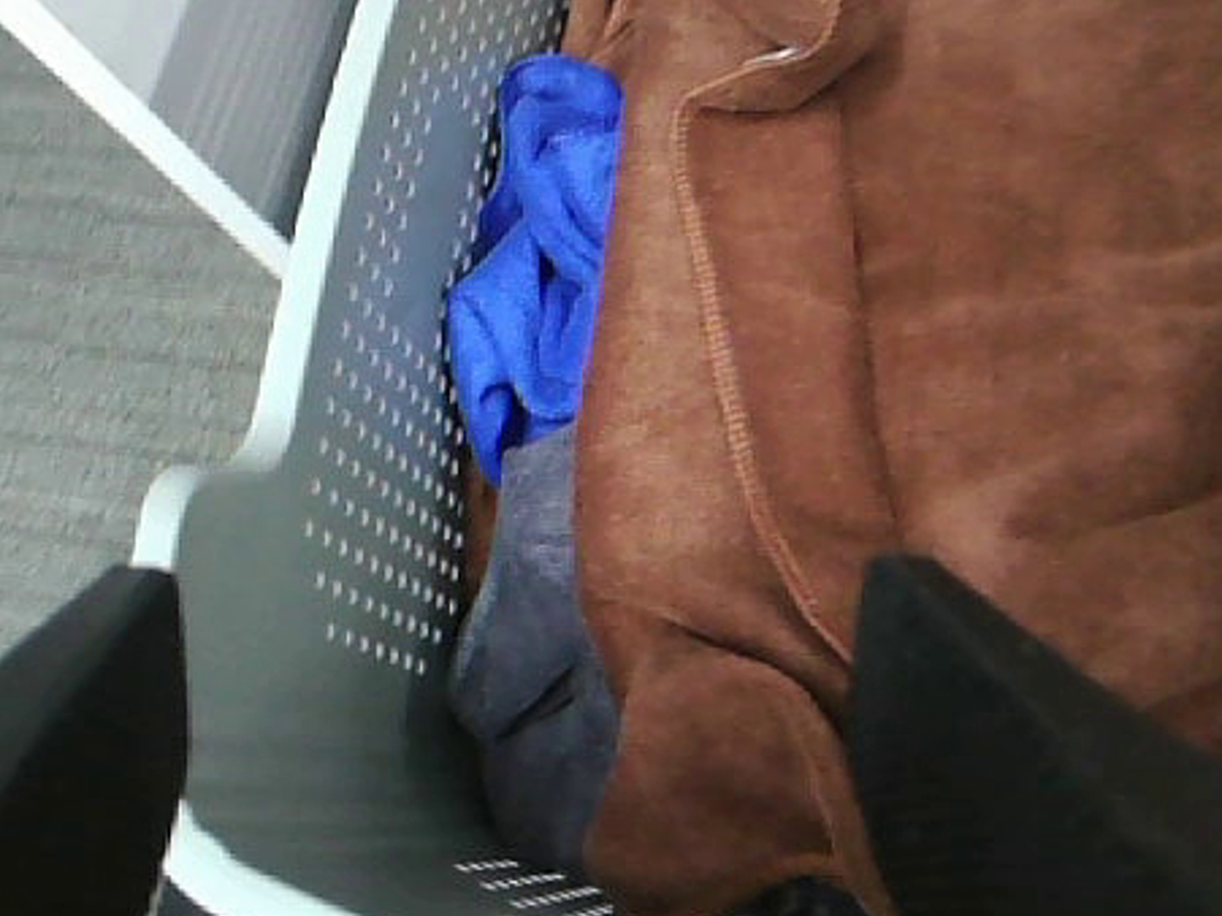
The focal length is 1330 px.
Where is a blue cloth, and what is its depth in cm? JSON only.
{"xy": [521, 318], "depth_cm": 39.7}
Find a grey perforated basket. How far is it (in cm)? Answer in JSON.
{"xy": [334, 838], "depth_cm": 29.5}
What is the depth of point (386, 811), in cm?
33.5
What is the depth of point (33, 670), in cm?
9.5
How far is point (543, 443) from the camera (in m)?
0.38
